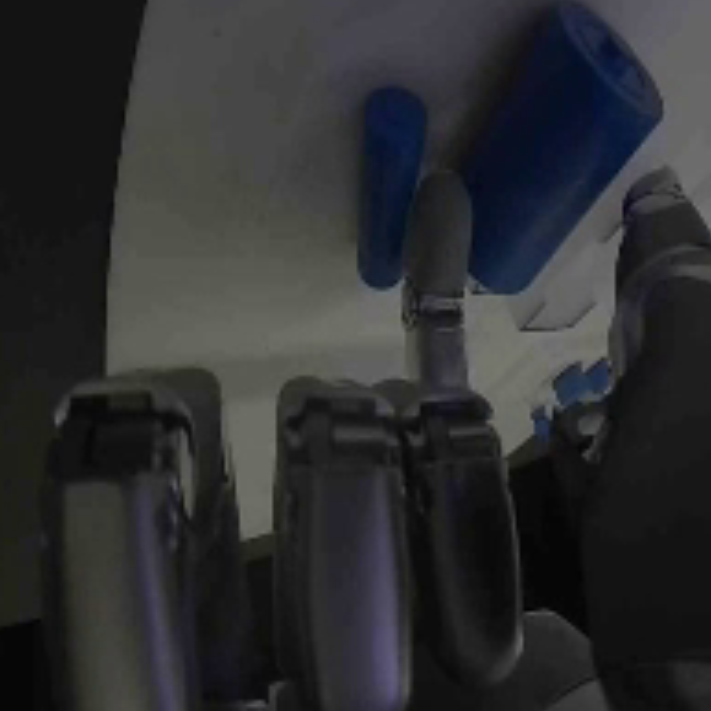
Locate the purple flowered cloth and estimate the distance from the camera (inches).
The camera can't see the purple flowered cloth from here.
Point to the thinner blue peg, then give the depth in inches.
(392,178), 4.4 inches
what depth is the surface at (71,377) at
The camera is 6.0 inches from the surface at (71,377).
